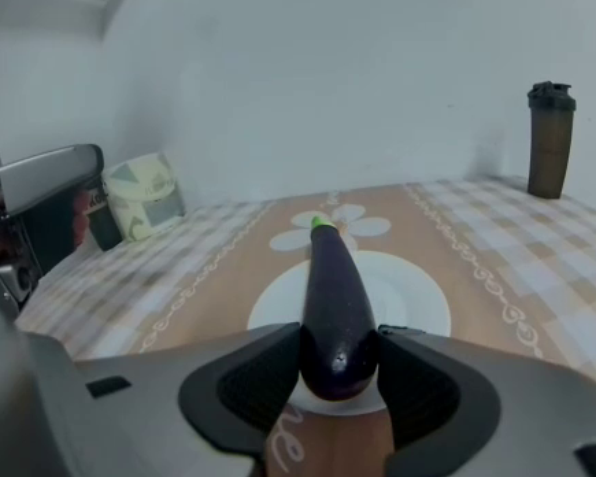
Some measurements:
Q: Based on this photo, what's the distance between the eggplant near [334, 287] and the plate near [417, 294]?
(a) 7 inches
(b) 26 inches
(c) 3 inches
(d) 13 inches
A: (c) 3 inches
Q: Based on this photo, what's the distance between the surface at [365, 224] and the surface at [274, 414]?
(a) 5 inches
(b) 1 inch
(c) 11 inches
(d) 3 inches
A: (c) 11 inches
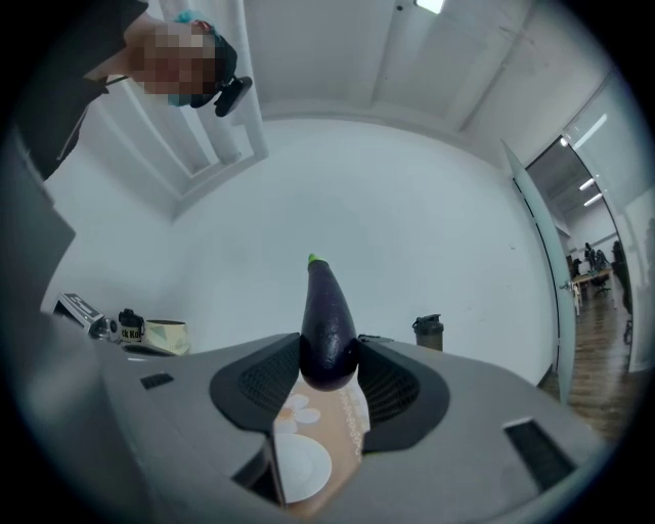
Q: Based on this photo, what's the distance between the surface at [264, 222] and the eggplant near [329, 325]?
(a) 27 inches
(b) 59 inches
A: (a) 27 inches
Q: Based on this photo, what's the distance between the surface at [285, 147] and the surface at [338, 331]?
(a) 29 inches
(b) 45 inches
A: (b) 45 inches
